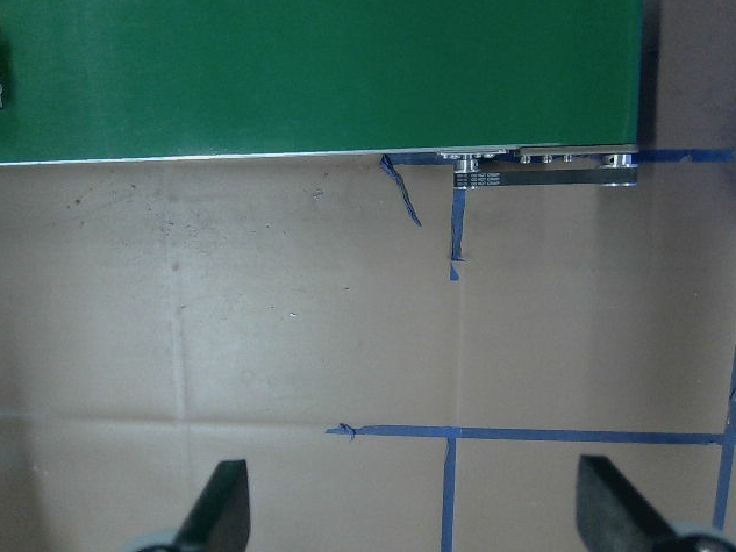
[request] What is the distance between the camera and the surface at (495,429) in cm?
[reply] 48.1 cm
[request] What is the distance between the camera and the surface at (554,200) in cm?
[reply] 44.3 cm
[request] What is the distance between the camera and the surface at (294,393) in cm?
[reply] 49.1 cm
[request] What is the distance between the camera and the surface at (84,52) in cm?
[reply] 38.2 cm
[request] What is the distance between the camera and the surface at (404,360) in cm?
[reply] 47.7 cm
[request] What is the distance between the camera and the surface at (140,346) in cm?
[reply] 49.4 cm
